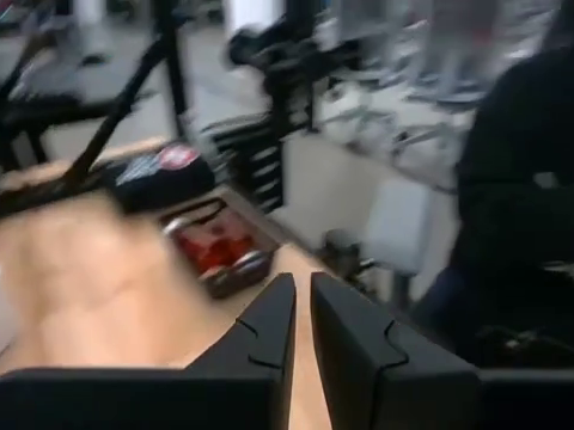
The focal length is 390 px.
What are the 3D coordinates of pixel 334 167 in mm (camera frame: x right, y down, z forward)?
(346, -351, 2908)

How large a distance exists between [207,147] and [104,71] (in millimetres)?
780

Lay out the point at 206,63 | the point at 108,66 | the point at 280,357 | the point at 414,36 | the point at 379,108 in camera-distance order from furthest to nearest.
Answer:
the point at 206,63 → the point at 379,108 → the point at 414,36 → the point at 108,66 → the point at 280,357

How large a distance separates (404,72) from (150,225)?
2742 millimetres

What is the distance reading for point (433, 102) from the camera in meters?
2.760

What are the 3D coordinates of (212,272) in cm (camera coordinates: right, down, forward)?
(-8.4, 6.5, 42.9)

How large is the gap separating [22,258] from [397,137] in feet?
10.188

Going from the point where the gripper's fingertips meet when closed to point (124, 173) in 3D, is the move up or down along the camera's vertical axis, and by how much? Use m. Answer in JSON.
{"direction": "up", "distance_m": 0.088}

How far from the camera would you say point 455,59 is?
8.406 feet

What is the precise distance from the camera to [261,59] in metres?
0.695

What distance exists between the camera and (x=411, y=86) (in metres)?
2.867

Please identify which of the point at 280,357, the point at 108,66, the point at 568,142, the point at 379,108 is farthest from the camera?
the point at 379,108

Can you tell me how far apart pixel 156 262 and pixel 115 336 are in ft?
0.424

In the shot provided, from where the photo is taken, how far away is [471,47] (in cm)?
246.1

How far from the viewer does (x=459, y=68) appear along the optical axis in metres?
2.559

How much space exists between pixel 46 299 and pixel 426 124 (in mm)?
3067

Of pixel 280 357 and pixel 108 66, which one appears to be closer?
pixel 280 357

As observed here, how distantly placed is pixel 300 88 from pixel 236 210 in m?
0.319

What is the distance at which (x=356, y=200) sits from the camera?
2499 mm

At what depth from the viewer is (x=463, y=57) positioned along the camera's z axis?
251.7 centimetres

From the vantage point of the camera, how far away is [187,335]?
0.414 meters

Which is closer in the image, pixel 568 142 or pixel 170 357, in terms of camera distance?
pixel 170 357

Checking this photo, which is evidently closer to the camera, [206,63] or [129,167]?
[129,167]

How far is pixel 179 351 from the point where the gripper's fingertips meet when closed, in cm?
33.2

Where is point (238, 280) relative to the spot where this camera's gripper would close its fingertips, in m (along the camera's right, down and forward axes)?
(-0.063, 0.057, 0.347)

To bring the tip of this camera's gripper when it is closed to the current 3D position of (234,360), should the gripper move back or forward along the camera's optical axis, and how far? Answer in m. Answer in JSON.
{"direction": "back", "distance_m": 0.050}

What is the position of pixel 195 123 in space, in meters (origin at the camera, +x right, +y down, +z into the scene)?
(-0.181, -0.180, 0.754)
